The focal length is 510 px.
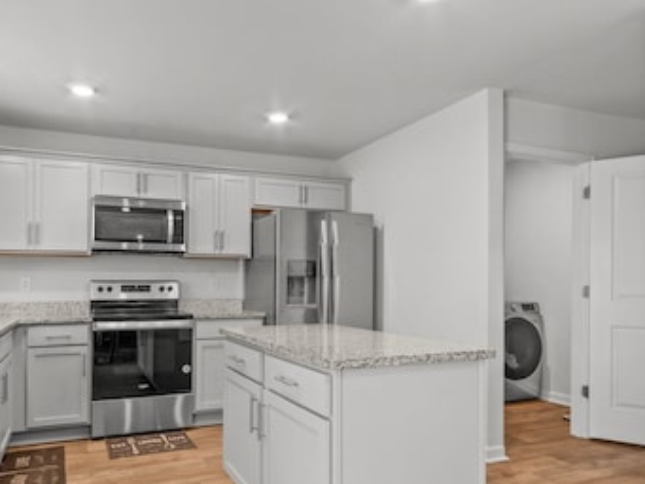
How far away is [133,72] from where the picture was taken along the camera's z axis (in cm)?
311

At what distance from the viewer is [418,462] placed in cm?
176

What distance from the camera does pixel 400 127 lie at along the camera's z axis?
443cm

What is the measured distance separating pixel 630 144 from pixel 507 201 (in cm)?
129

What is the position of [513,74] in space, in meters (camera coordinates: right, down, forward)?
(1.14, -1.01, 3.39)

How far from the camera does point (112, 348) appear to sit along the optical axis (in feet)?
11.8

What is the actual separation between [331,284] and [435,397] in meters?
2.51

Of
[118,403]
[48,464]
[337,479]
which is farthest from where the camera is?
[118,403]

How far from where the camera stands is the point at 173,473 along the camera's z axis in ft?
9.57

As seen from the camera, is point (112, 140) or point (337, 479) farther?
point (112, 140)

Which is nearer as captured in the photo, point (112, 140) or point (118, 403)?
point (118, 403)

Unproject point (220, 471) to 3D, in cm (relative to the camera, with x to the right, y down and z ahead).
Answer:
(-64, 142, 299)

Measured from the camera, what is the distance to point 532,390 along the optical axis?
5.29m

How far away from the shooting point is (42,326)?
3431mm

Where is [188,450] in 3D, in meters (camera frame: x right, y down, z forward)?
(-0.94, 1.45, 3.36)

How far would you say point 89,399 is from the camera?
139 inches

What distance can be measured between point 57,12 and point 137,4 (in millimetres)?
402

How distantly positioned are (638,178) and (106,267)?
13.7ft

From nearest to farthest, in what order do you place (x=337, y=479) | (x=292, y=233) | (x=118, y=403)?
(x=337, y=479) < (x=118, y=403) < (x=292, y=233)

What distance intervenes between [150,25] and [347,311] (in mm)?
2614

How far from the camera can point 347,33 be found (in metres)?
2.78

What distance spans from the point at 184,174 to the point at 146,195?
38 centimetres
